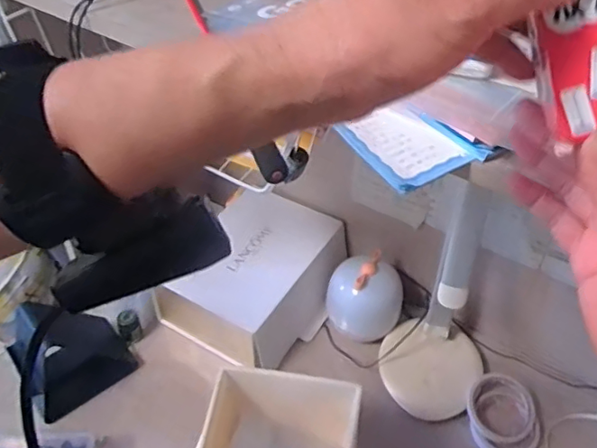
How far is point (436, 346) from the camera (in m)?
0.642
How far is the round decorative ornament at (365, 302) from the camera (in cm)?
83.3
